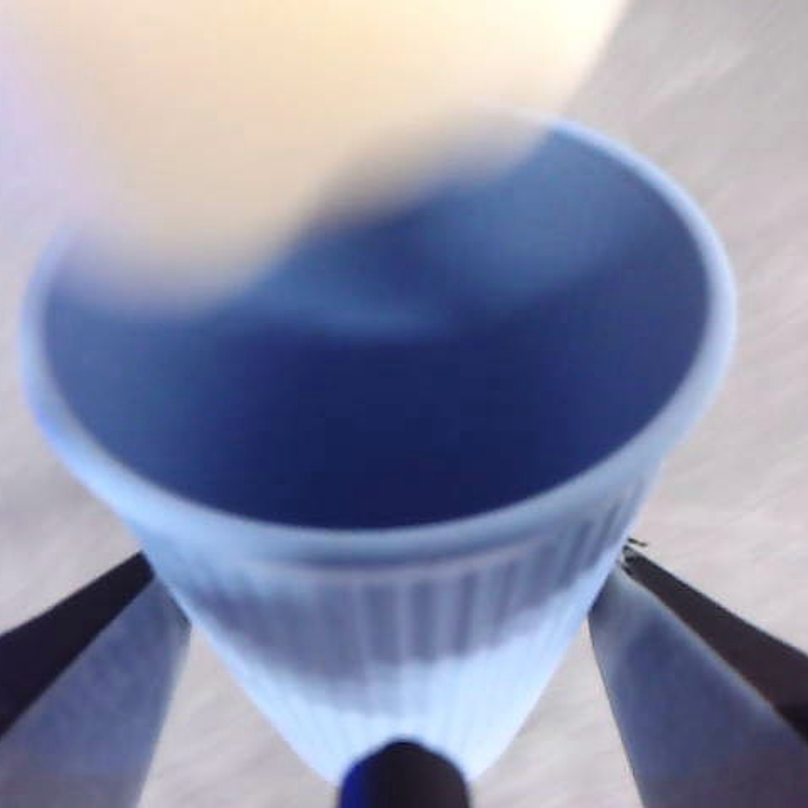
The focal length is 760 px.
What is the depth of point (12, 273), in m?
0.179
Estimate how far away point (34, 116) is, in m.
0.171
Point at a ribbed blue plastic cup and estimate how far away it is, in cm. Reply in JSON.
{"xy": [381, 462], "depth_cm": 15.4}
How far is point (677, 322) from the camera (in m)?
0.089
